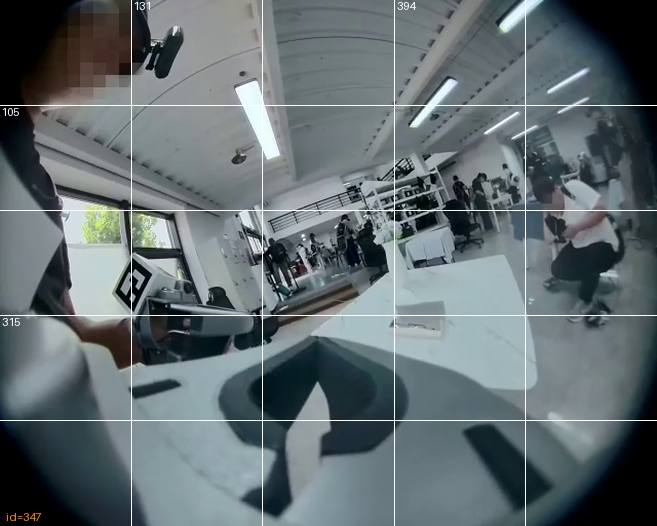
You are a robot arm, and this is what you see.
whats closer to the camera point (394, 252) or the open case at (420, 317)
The open case at (420, 317).
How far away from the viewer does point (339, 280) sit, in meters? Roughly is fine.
3.4 meters.
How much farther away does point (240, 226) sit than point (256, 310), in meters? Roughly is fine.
2.2 meters.
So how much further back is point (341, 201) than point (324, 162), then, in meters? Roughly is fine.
1.4 meters.
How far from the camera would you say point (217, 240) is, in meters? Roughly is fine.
2.0 meters.
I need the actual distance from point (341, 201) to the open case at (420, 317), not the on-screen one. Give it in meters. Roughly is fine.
4.6 meters.
